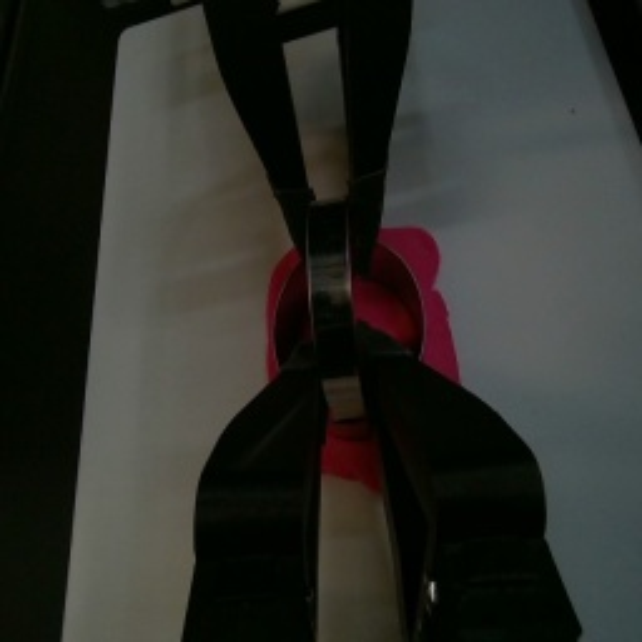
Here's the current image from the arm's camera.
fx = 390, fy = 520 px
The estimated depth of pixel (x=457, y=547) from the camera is 7.0 cm.
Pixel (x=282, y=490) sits 7.2 cm from the camera.
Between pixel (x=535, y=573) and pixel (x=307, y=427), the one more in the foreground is pixel (x=535, y=573).
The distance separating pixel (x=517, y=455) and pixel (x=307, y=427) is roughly 4.4 cm.
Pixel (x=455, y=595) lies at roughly 6.6 cm from the camera.
